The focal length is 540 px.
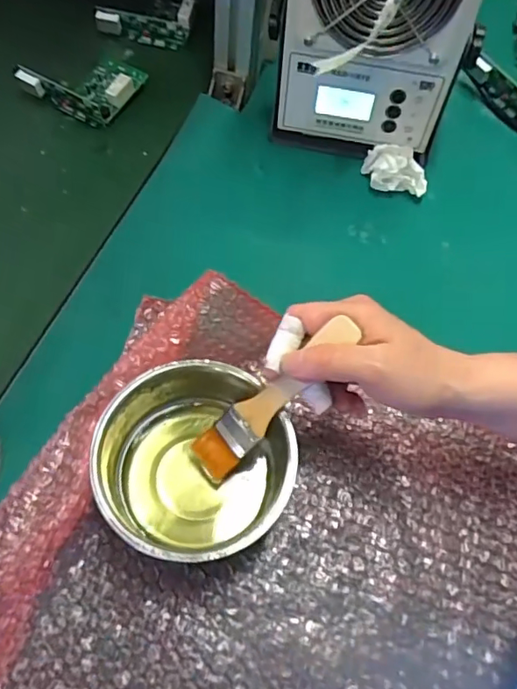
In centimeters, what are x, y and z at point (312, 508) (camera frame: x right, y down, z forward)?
(3.8, 11.6, 38.0)

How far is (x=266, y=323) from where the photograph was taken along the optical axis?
16.65 inches

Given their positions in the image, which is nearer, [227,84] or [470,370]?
[470,370]

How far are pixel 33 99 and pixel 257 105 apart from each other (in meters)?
0.237

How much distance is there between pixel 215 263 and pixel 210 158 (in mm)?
107

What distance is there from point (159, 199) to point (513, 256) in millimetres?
342

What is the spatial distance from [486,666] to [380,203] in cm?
39.2

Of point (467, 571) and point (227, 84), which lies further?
point (227, 84)

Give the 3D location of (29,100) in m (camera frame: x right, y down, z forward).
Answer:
(-0.243, -0.259, 0.566)

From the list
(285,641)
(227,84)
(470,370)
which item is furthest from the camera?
(227,84)

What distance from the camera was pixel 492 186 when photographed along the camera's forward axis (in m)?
0.548

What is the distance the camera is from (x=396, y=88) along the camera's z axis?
1.597 ft

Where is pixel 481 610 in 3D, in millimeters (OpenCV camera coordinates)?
(146, 174, 353)

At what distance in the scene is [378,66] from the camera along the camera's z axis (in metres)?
0.469

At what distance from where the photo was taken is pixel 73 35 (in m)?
0.630

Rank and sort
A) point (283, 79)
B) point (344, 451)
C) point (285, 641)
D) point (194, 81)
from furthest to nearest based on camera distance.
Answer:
point (194, 81)
point (283, 79)
point (344, 451)
point (285, 641)

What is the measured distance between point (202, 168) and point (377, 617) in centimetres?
41.8

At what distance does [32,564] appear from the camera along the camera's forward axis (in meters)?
0.336

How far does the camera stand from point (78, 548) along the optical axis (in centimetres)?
35.6

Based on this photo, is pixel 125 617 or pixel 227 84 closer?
pixel 125 617

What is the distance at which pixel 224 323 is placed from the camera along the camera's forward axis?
0.398 m

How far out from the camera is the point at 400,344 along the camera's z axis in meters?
0.299

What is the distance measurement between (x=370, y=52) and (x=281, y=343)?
0.953ft
